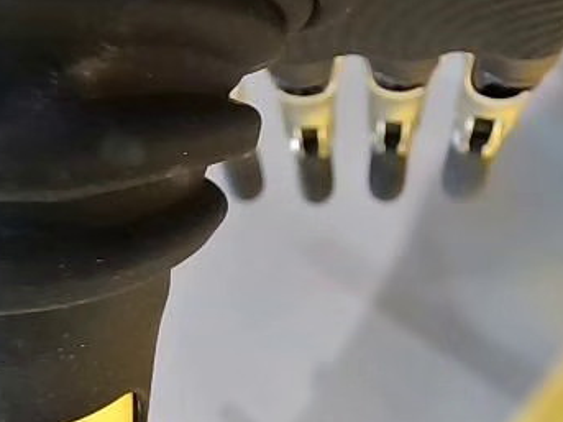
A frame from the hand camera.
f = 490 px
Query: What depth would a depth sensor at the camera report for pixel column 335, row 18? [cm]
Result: 7.6
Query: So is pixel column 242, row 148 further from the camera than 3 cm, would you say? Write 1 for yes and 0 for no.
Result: 1
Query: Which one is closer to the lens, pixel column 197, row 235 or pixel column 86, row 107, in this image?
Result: pixel column 86, row 107
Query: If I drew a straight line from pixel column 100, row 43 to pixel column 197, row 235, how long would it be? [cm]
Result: 3.1
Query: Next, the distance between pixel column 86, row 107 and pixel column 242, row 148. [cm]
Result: 2.2
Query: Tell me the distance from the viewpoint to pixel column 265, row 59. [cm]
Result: 6.8
